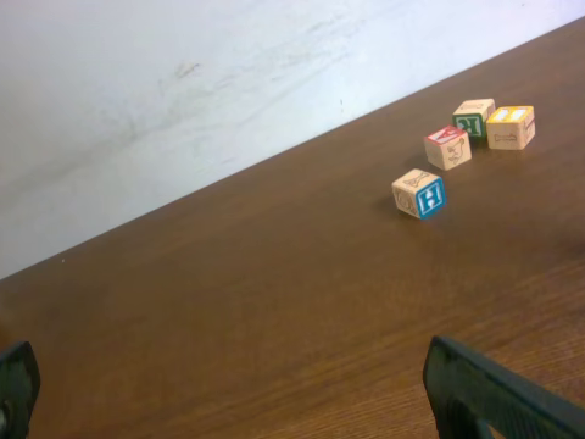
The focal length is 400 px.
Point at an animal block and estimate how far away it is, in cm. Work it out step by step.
Location: (513, 121)
Edges: (510, 106), (510, 149)
Size in the image = 149 - 106 = 43 px
Real size ≈ 4.1 cm
Depth = focal length * real size / size in the image = 400 * 4.1 / 43 = 38.1 cm
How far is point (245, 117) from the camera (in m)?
0.585
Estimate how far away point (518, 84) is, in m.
0.472
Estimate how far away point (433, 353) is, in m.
0.091
